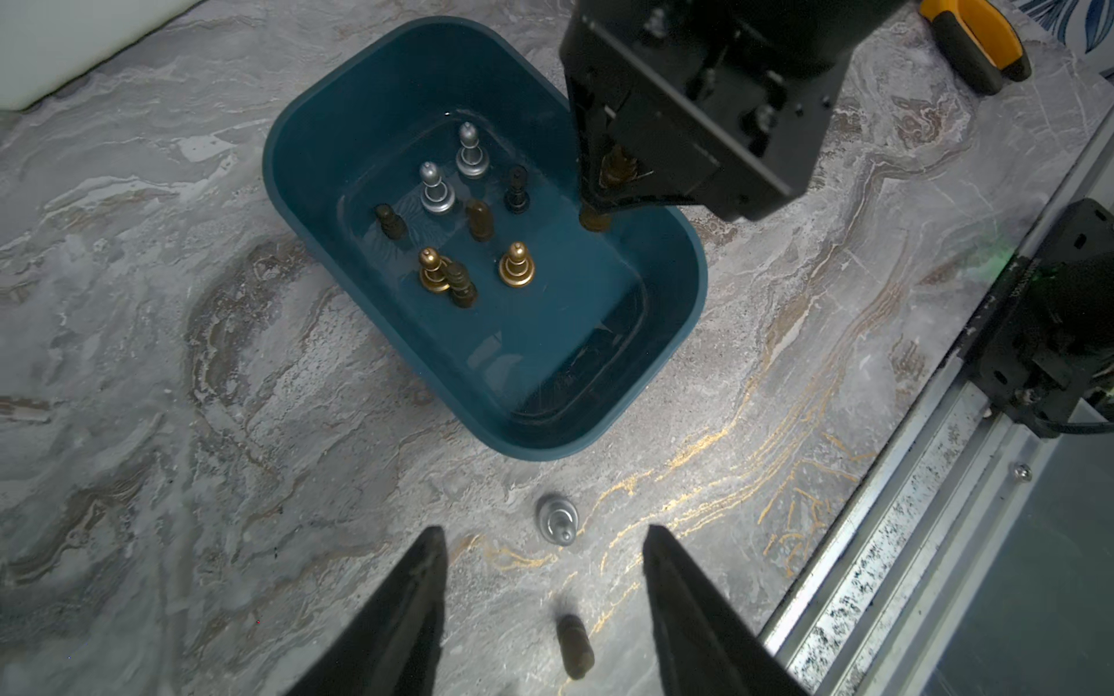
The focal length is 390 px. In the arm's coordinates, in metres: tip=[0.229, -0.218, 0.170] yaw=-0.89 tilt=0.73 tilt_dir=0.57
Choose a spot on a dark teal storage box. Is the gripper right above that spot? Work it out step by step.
Dark teal storage box: at (669, 338)
Going straight down, the gripper lands at: (527, 480)
Error right in the picture ~ 0.074 m
Error up in the picture ~ 0.072 m
Picture right, in the arm's axes = (cos(yaw), sin(yaw)) = (cos(-0.89), sin(-0.89)) = (0.629, -0.777)
Picture up, in the arm's axes = (-sin(yaw), cos(yaw)) = (0.777, 0.629)
Move = error right * picture right + error up * picture up = 0.074 * (0.629, -0.777) + 0.072 * (0.777, 0.629) = (0.102, -0.012) m
New position = tip + move = (0.229, -0.218) + (0.102, -0.012) = (0.331, -0.230) m
Length of the move = sqrt(0.102**2 + (-0.012)**2) = 0.103 m
Lined up (within 0.02 m)? 0.103 >= 0.02, so no
